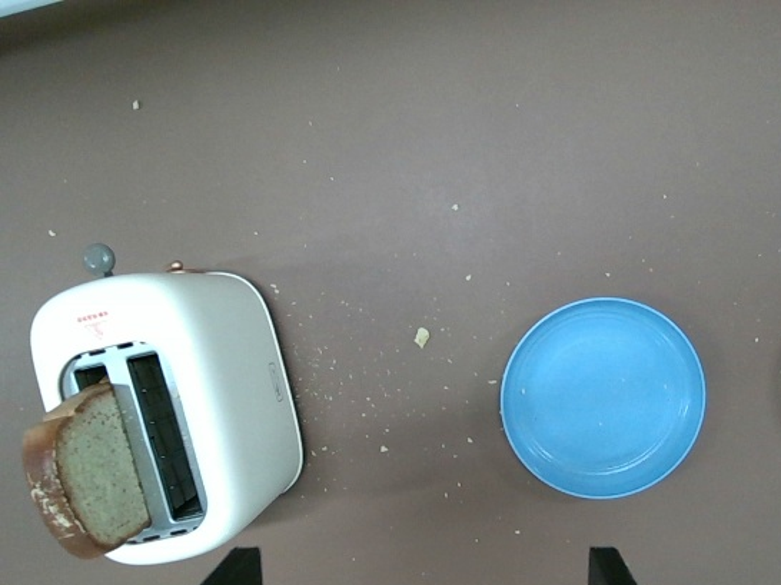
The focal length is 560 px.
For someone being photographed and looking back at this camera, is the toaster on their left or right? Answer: right
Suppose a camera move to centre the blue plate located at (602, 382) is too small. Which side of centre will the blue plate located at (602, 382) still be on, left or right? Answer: right
